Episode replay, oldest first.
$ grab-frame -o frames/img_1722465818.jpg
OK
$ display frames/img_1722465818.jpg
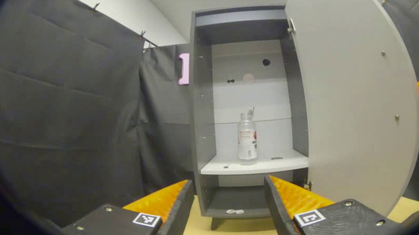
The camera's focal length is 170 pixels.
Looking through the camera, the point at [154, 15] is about 223.8 centimetres away.
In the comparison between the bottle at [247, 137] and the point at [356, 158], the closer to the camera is the point at [356, 158].
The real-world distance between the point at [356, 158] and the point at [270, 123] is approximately 55.3 centimetres.
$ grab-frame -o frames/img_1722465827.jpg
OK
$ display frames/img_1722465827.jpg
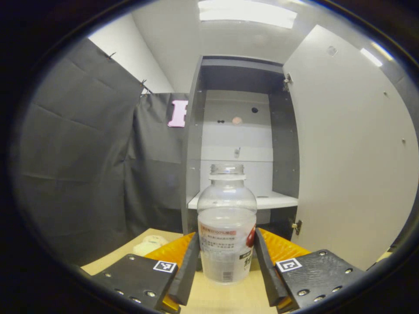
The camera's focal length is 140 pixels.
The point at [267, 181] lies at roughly 38.5 centimetres from the camera.
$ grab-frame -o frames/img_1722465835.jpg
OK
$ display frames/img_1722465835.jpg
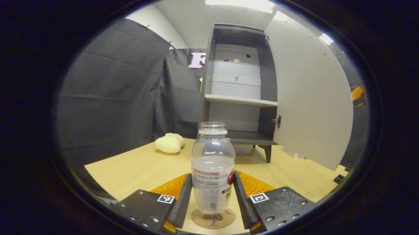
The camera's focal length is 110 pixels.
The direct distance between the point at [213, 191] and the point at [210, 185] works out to 1.2 centimetres.
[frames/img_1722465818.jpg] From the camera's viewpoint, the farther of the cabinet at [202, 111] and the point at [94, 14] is the point at [94, 14].
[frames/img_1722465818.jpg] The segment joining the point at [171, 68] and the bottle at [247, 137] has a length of 123.6 centimetres.
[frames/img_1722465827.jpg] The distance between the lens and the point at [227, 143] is 39.0 centimetres.
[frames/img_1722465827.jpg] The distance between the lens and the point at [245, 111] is 40.4 centimetres.
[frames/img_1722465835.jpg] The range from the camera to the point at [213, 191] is 9.9 centimetres.
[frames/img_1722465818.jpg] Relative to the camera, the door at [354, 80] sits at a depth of 21.2 centimetres.
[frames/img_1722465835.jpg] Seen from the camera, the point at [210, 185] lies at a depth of 10.0 centimetres.
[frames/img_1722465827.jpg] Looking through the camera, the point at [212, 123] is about 39.8 centimetres away.
